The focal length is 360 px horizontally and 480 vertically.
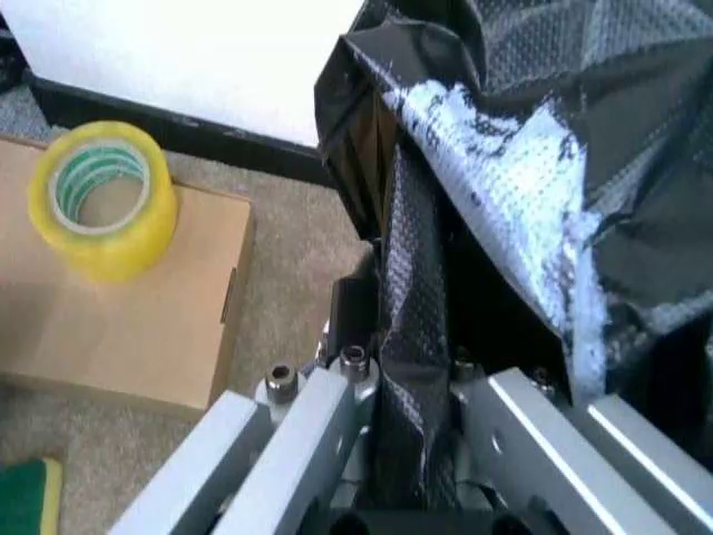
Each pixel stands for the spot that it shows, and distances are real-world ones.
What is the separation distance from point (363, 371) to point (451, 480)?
29 mm

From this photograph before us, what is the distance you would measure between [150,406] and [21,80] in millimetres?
377

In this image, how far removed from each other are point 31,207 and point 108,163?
0.073 metres

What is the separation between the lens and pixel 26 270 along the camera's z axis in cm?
34.3

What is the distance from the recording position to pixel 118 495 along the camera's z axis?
13.42 inches

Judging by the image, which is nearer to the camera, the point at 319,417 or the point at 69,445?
the point at 319,417

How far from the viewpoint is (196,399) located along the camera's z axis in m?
0.342

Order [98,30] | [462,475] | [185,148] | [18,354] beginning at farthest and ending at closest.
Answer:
[185,148] > [98,30] > [18,354] > [462,475]

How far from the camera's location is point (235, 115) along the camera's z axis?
0.453 metres

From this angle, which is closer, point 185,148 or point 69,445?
point 69,445

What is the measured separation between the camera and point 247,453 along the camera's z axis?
0.076 m

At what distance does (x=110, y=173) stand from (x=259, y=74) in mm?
179

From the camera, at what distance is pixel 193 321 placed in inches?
14.38

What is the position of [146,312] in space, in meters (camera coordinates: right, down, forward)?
(-0.207, 0.032, 0.358)

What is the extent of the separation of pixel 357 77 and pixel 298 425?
8.0cm

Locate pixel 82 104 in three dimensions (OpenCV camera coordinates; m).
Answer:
(-0.339, -0.155, 0.447)

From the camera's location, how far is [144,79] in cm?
42.4

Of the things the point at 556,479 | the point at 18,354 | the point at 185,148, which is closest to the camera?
the point at 556,479

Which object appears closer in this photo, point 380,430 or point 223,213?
point 380,430

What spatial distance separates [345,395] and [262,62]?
38.4cm

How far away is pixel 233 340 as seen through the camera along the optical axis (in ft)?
1.355

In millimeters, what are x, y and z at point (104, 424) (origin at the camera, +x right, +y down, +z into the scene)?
(-249, 116, 356)

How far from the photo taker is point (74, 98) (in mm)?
443
